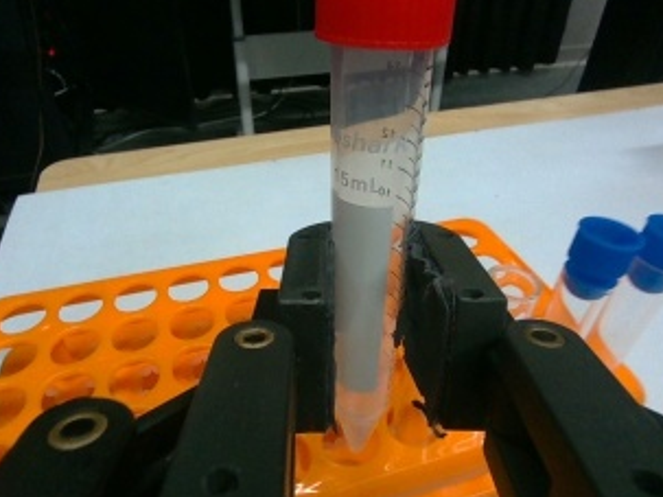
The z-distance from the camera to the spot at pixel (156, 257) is 0.302 metres.
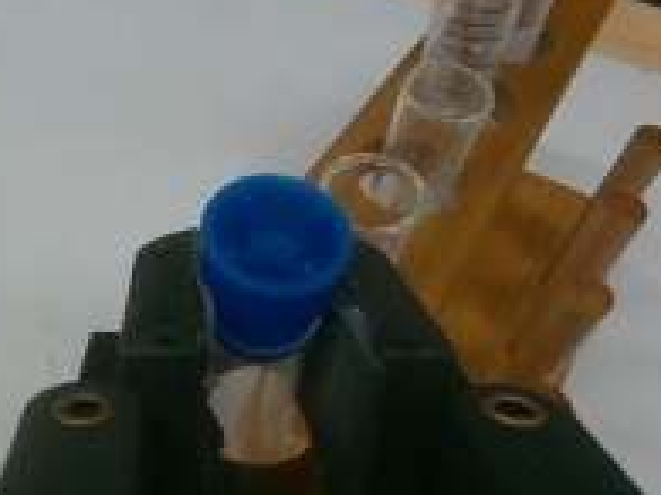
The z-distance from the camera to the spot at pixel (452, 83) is 0.113 metres.
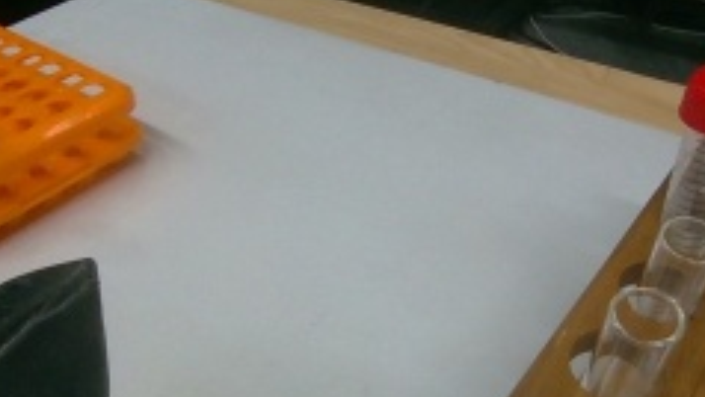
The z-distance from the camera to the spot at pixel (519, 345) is 0.264 metres.
